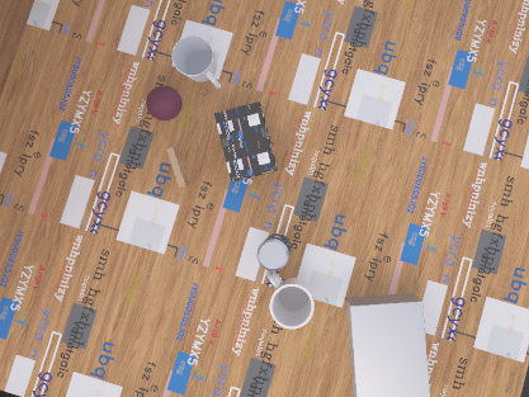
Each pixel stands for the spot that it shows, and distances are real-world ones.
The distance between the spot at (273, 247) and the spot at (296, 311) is 185 millimeters.
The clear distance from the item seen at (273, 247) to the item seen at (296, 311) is 10 millimeters.
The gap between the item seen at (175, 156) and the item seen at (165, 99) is 51 millimeters.
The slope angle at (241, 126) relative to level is 0 degrees.
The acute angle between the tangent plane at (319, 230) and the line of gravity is 90 degrees.
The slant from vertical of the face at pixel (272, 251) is 90 degrees.
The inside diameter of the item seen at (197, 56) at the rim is 73 millimeters.
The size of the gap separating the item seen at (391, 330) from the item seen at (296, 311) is 64 millimeters.
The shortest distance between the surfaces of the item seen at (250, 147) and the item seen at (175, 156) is 85 millimeters.
